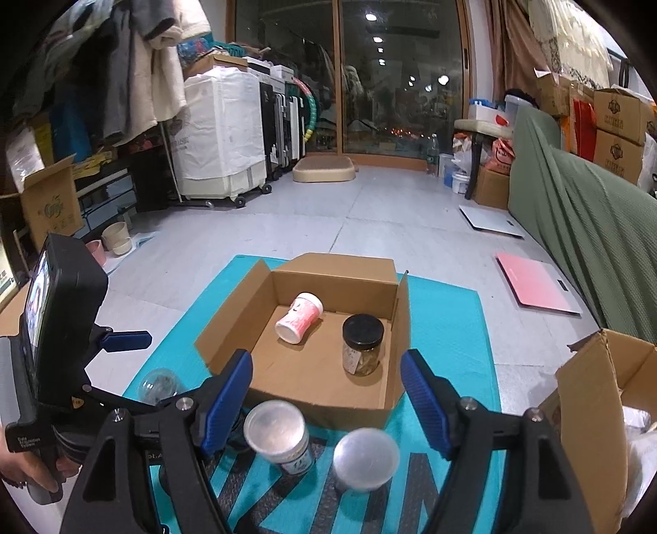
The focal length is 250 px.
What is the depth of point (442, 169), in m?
1.491
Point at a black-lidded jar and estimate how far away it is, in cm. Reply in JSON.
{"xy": [362, 344], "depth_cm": 31.9}
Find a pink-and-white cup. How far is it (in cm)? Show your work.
Pixel: (299, 317)
Endpoints: (282, 339), (317, 297)
Span in the image = sqrt((317 - 282)^2 + (339 - 297)^2) = 55 px
Real span: about 9.4 cm
Depth = focal length * real span / span in the image = 250 * 9.4 / 55 = 42.7 cm
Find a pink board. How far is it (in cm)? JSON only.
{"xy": [538, 283], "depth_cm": 52.5}
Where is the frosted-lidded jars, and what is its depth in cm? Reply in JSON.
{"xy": [276, 431], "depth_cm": 20.0}
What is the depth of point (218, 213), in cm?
103.0
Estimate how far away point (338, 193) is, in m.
1.173
